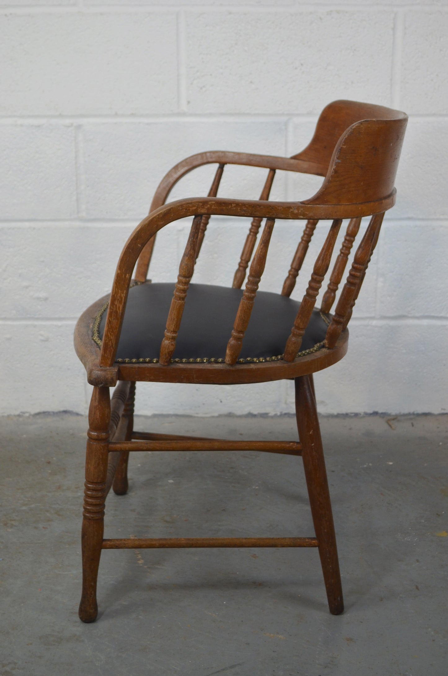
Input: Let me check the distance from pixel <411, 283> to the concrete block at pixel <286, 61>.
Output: As the crow flies, pixel <411, 283> to the concrete block at pixel <286, 61> is 1.9 ft.
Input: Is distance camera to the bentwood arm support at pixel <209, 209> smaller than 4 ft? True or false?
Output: false
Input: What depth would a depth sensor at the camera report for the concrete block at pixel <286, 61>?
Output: The concrete block at pixel <286, 61> sits 7.2 ft from the camera.
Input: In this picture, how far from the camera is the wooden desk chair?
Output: From the viewpoint of this photo, the wooden desk chair is 5.5 ft away.
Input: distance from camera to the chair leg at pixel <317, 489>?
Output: From the viewpoint of this photo, the chair leg at pixel <317, 489> is 5.6 ft away.
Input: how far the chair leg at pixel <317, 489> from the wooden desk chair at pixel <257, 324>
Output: Taking depth into account, the chair leg at pixel <317, 489> and the wooden desk chair at pixel <257, 324> are 0.9 ft apart.
